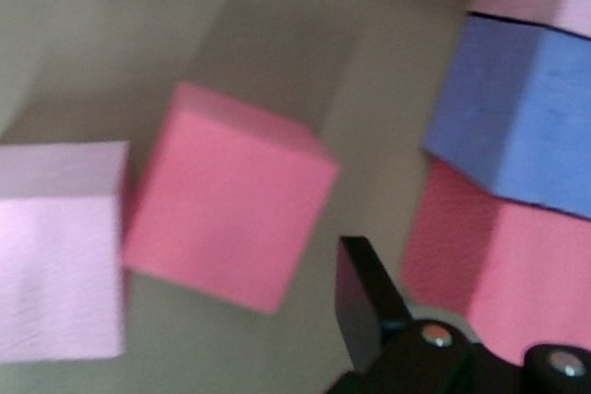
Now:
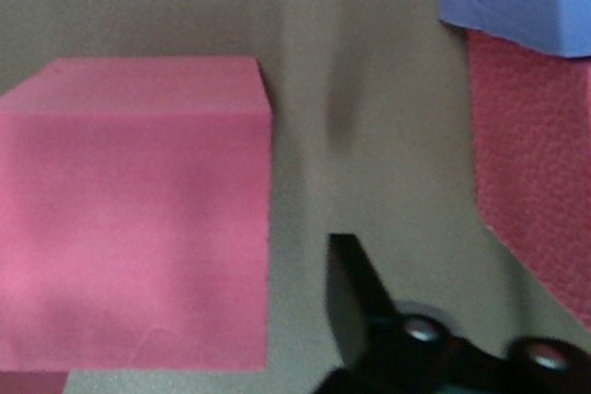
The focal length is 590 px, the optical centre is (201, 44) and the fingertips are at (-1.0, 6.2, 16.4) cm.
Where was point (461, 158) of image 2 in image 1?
[403, 233]
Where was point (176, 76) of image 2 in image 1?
[269, 123]
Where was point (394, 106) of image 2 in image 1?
[373, 186]
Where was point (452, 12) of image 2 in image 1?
[432, 144]
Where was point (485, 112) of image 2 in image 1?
[429, 211]
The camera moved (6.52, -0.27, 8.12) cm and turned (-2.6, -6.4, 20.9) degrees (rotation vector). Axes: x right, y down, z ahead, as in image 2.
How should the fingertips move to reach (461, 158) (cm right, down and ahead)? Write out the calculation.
Same point in image 1: (403, 233)
Lens distortion: small
Corrected for the turn = (403, 233) rotated by (2.6, 6.4, -20.9) degrees = (529, 114)
Disparity in x = 529 - 461 = 68 px
Pixels from centre = 529 - 201 = 328 px
Depth = (focal length * move right - pixels from centre * move ahead) / disparity = (590 * 6.52 - 328 * 8.12) / 68 = (3846.8 - 2663.36) / 68 = 1183.44 / 68 = 17.4 cm
Right of the camera = (x - centre x) * depth / focal length = (461 - 201) * 17.4 / 590 = 7.7 cm
Down from the camera = (y - centre y) * depth / focal length = (158 - 44) * 17.4 / 590 = 3.4 cm
From the fingertips = (right, down, depth) - fingertips = (7.7, 3.4, 17.4) - (-1.0, 6.2, 16.4) = (8.7, -2.8, 1.0) cm
Between the fingers? no
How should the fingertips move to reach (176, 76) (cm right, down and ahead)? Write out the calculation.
Same point in image 1: (269, 123)
Lens distortion: small
Corrected for the turn = (269, 123) rotated by (2.6, 6.4, -20.9) degrees = (355, 56)
Disparity in x = 355 - 176 = 179 px
Pixels from centre = 355 - 201 = 154 px
Depth = (focal length * move right - pixels from centre * move ahead) / disparity = (590 * 6.52 - 154 * 8.12) / 179 = (3846.8 - 1250.48) / 179 = 2596.32 / 179 = 14.5 cm
Right of the camera = (x - centre x) * depth / focal length = (176 - 201) * 14.5 / 590 = -0.6 cm
Down from the camera = (y - centre y) * depth / focal length = (76 - 44) * 14.5 / 590 = 0.8 cm
From the fingertips = (right, down, depth) - fingertips = (-0.6, 0.8, 14.5) - (-1.0, 6.2, 16.4) = (0.4, -5.4, -1.9) cm
Between the fingers? no
